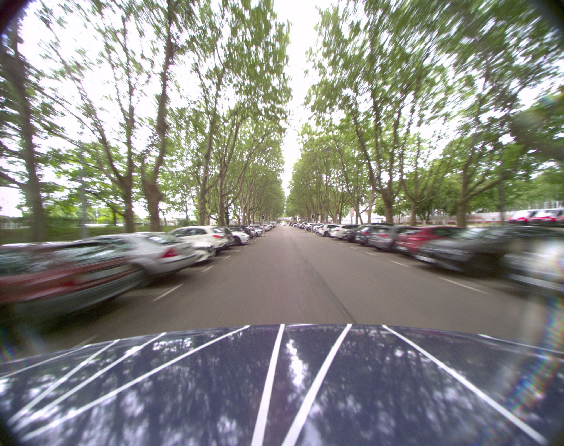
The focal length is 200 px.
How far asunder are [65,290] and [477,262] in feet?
28.5

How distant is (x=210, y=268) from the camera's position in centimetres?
786

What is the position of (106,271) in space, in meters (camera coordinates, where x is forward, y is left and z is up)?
(3.58, 3.19, -0.84)

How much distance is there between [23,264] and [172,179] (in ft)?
145

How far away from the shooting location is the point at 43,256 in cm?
311

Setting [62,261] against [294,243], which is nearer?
[62,261]

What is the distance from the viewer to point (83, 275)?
3.29 metres

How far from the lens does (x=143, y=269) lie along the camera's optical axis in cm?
499

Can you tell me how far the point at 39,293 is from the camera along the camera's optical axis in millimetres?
2803

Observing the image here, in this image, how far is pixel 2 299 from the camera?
108 inches

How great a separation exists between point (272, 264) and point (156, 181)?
9294mm

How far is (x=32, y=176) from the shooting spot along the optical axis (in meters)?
11.7

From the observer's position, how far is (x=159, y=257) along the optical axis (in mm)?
5086

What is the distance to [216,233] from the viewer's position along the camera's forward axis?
37.3ft

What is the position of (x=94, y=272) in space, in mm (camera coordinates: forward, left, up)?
(3572, 3409, -844)

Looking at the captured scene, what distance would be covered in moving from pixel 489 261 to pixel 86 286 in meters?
8.99

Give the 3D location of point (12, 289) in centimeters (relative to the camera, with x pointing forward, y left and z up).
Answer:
(280, 383, -91)

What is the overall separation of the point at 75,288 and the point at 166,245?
110 inches

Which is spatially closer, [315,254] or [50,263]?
[50,263]

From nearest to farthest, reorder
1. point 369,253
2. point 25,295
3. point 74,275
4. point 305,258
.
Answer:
point 25,295
point 74,275
point 305,258
point 369,253

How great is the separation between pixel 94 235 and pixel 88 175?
5919 mm

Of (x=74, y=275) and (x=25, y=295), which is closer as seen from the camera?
(x=25, y=295)

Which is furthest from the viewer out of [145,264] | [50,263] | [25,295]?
[145,264]
